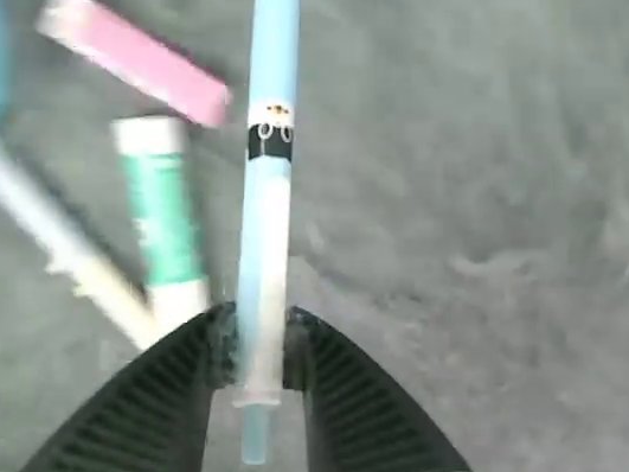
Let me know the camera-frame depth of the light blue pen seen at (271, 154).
13.1 cm

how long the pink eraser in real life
7.2 cm

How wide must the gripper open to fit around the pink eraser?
1.9 cm

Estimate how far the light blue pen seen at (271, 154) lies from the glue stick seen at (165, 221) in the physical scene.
7.9 cm

